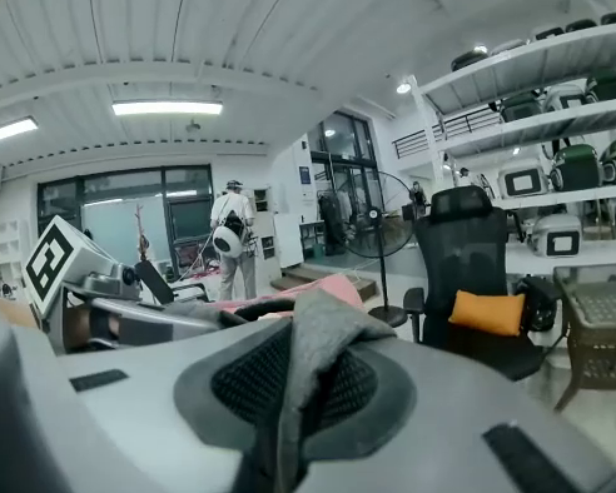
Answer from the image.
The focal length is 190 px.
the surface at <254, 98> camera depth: 2.10 m.
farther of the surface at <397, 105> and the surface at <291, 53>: The surface at <397, 105>.
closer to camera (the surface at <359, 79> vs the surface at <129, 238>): The surface at <359, 79>.
